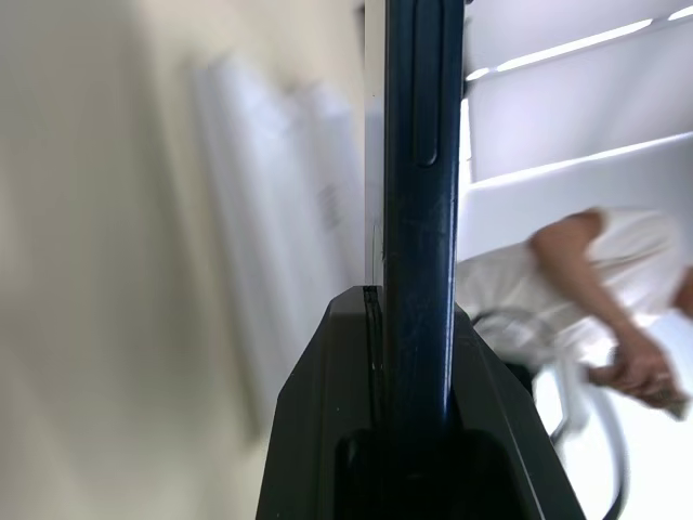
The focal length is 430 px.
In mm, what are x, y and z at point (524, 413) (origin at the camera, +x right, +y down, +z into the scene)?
(26, 22, 63)

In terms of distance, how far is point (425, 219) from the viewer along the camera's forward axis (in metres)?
0.058

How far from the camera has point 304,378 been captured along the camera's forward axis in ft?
0.220

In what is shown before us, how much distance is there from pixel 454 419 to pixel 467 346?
0.015 metres

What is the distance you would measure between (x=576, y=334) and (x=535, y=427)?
0.976 m

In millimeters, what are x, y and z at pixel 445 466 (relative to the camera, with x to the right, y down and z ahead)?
(14, 29, 60)

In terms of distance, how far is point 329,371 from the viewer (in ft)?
0.217

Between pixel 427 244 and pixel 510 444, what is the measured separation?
0.095 feet

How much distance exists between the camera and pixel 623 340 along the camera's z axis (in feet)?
2.796

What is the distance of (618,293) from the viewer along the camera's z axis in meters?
0.930

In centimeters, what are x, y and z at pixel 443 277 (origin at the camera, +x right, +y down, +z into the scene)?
(1.3, 0.2, 5.8)

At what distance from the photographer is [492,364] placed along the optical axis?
2.81 inches

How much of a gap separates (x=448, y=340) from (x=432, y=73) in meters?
0.037

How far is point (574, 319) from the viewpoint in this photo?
2.978ft

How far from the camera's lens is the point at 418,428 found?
0.059 m

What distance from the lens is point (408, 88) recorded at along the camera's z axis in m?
0.059

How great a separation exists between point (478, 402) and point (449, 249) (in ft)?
0.077

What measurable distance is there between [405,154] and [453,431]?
4.0 cm
